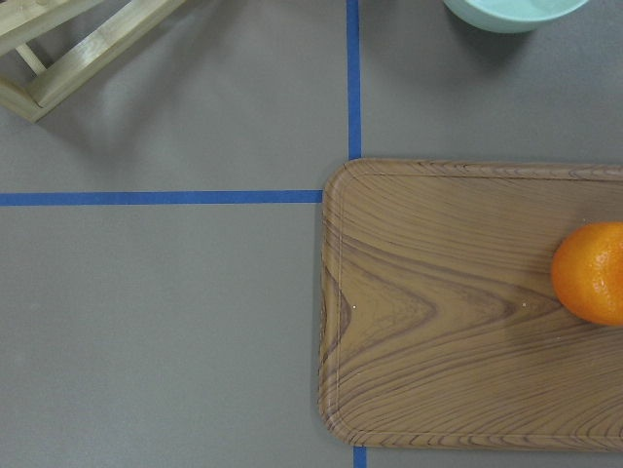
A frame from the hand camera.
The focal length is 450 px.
Please give distance of the surface at (472,211) from the surface at (42,271). Report lengths in millimeters. No need to be exact. Just the number.
336
How far does the surface at (350,318) sit from the surface at (605,301) in millimeters? No need to be exact. Just the number.
170
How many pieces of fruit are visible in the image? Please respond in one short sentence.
One piece of fruit is visible.
What's the depth to the surface at (42,271) in millimeters? No need to be exact. Just the number.
352
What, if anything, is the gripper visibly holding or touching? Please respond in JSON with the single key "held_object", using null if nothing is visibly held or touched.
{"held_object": null}
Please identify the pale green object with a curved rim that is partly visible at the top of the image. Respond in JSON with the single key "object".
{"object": "bowl"}
How distant is the surface at (220,280) from the orange at (591,274) in millimeters? No need to be exact. Just the number.
261
